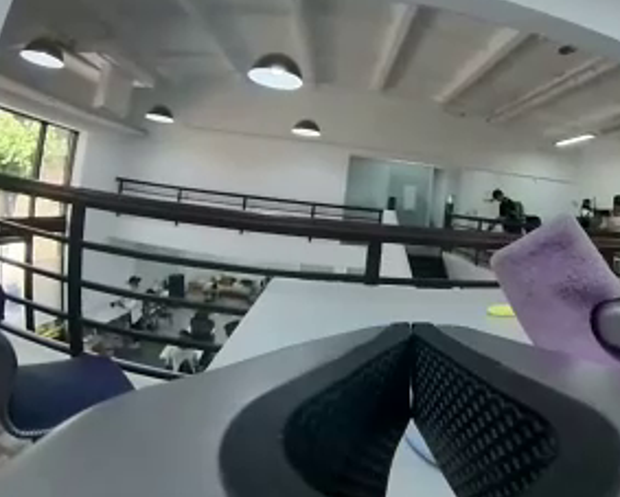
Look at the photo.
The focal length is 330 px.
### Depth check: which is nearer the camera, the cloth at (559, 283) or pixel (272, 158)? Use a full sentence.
The nearer to the camera, of the cloth at (559, 283) and pixel (272, 158), is the cloth at (559, 283).

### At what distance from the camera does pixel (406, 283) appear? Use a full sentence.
From the lens, pixel (406, 283) is about 4.7 feet away.

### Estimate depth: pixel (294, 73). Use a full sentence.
From where the picture was taken, pixel (294, 73) is about 9.5 feet away.

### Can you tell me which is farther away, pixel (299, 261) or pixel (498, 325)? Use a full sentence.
Of the pair pixel (299, 261) and pixel (498, 325), the one farther out is pixel (299, 261).

